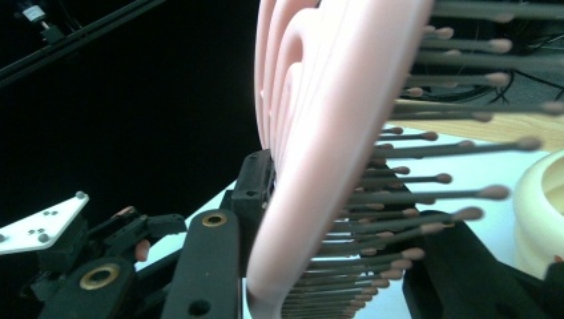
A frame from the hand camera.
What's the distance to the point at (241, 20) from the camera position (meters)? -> 1.065 m or so.
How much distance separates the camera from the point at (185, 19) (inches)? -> It's roughly 37.5 in from the lens.
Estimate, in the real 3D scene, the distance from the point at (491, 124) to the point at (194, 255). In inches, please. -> Best guess: 17.8 in.
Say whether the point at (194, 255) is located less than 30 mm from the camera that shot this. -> nope
